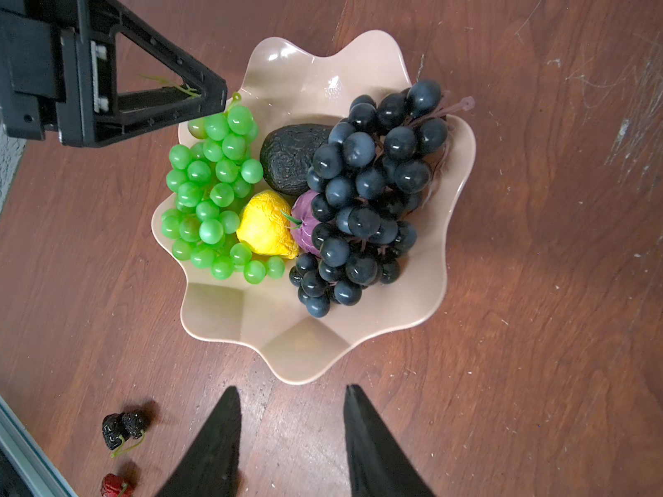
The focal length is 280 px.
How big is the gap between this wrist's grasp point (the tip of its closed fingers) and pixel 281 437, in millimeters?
195

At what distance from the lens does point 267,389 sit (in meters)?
0.261

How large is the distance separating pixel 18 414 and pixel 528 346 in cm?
61.8

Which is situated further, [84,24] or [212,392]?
[212,392]

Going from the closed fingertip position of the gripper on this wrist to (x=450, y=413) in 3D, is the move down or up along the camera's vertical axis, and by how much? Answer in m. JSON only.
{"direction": "down", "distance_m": 0.067}

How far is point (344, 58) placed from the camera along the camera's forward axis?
0.737 ft

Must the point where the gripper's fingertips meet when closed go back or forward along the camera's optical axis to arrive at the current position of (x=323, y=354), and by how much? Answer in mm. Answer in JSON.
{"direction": "forward", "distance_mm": 100}

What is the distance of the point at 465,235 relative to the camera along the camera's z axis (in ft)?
0.788

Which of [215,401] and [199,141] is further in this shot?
[215,401]

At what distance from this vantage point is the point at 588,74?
23.7 centimetres

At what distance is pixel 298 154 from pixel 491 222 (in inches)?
6.25

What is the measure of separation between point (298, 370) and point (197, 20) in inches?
17.26

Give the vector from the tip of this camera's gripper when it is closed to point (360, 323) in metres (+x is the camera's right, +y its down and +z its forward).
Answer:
(0.033, 0.001, 0.109)

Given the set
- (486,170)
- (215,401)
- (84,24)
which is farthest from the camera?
(215,401)

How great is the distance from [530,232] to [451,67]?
5.84 inches

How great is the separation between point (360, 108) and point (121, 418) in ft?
1.195

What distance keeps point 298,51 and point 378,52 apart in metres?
0.069

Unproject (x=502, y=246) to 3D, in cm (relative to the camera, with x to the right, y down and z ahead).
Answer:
(12.8, -0.2, 23.4)

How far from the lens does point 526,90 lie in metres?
0.245

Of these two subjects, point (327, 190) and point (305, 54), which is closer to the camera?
point (327, 190)

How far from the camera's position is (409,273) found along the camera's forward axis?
19.7 centimetres

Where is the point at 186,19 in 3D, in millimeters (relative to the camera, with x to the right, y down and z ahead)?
(-204, -303, 363)

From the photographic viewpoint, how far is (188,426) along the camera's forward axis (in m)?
0.275

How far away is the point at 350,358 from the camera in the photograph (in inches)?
9.72

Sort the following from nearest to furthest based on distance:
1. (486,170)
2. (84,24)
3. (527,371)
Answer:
(84,24), (527,371), (486,170)

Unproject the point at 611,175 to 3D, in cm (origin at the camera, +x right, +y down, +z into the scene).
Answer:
(19.3, -4.8, 22.4)

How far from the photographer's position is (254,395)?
26.3 centimetres
